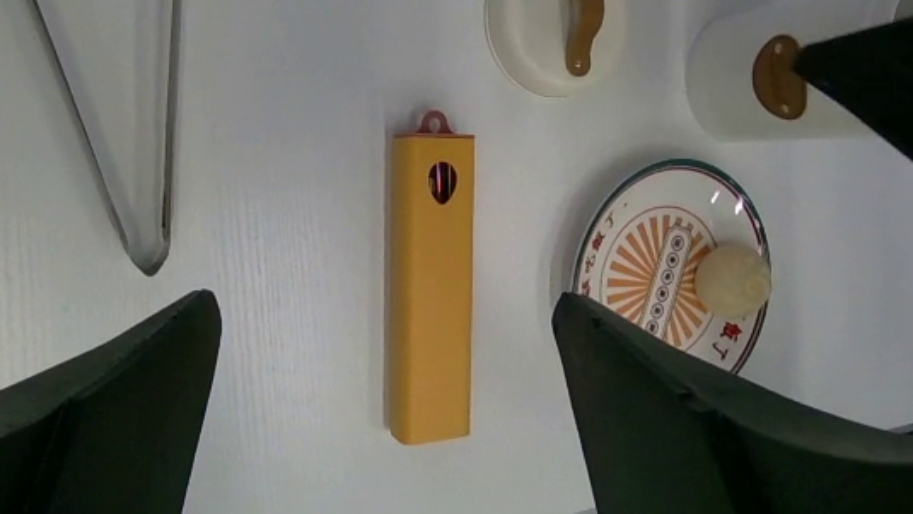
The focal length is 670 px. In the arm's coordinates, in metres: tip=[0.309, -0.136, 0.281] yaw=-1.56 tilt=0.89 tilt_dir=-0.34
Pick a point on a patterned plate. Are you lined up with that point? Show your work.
Patterned plate: pixel (649, 238)
Where the gripper would land if lowered straight down: (219, 230)
Gap right in the image ≈ 0.326 m
Gap up in the image ≈ -0.010 m
Image right, in the arm's axes = (cos(yaw), sin(yaw)) = (cos(-1.56), sin(-1.56)) = (0.011, -1.000)
Image up, in the arm's axes = (-sin(yaw), cos(yaw)) = (1.000, 0.011)
Move = gap right × image right + gap up × image up = 0.326 × (0.011, -1.000) + (-0.010) × (1.000, 0.011) = (-0.006, -0.326) m
Target = tip + move = (0.309, -0.136) + (-0.006, -0.326) = (0.303, -0.462) m
Length of the move = √((-0.006)² + (-0.326)²) = 0.326 m
Lined up (within 0.02 m)? 0.326 ≥ 0.02, so no
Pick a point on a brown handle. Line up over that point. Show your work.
Brown handle: pixel (589, 12)
Where the gripper would land if lowered straight down: (219, 230)
Gap right in the image ≈ 0.236 m
Gap up in the image ≈ 0.145 m
Image right, in the arm's axes = (cos(yaw), sin(yaw)) = (cos(-1.56), sin(-1.56)) = (0.011, -1.000)
Image up, in the arm's axes = (-sin(yaw), cos(yaw)) = (1.000, 0.011)
Move = gap right × image right + gap up × image up = 0.236 × (0.011, -1.000) + 0.145 × (1.000, 0.011) = (0.148, -0.234) m
Target = tip + move = (0.309, -0.136) + (0.148, -0.234) = (0.457, -0.370) m
Length of the move = √(0.148² + (-0.234)²) = 0.277 m
Lined up before the move (within 0.02 m)? 0.277 ≥ 0.02, so no
